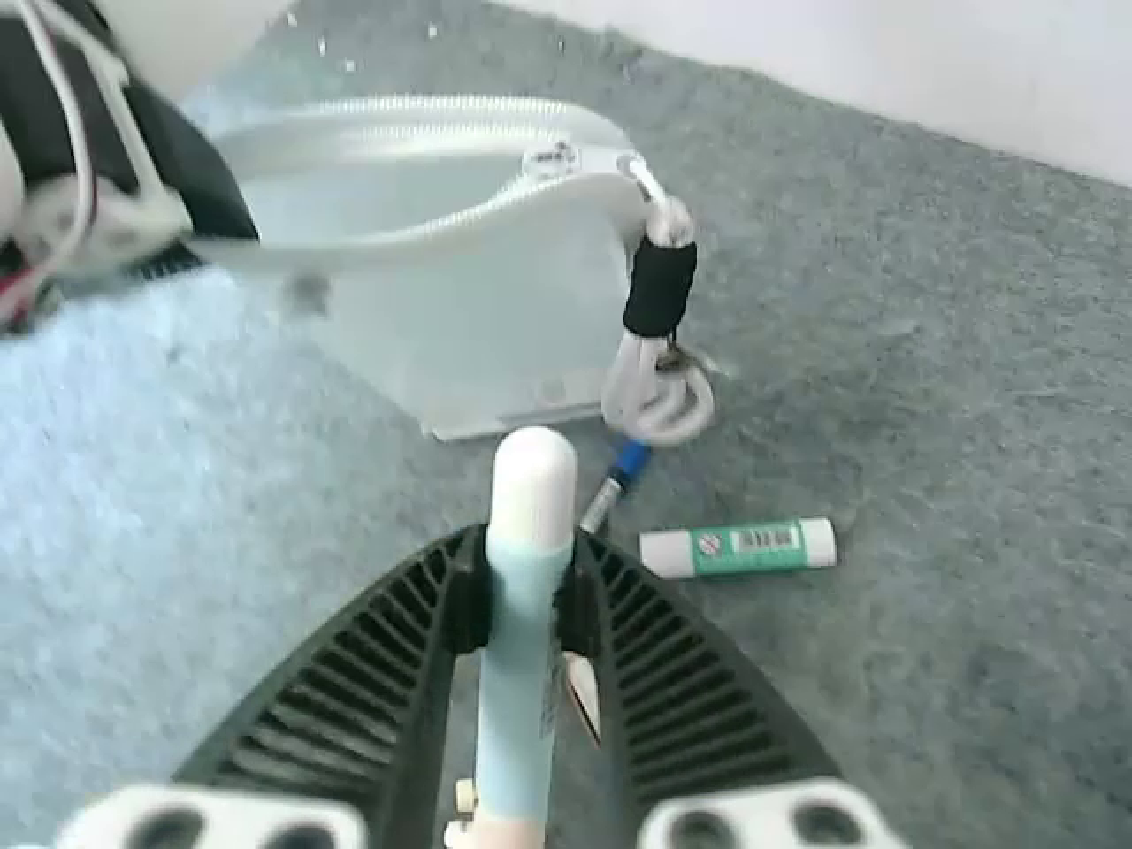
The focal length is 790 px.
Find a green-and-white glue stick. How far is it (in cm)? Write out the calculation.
Position in the image: (796, 543)
Edge pixels: (736, 526), (740, 572)
Span in the image = √((740 - 736)² + (572 - 526)²) = 46 px
Real span ≈ 1.9 cm
Depth = focal length · real span / span in the image = 790 · 1.9 / 46 = 32.6 cm
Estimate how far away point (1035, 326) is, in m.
0.387
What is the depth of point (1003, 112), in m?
0.417
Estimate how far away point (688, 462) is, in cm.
38.4
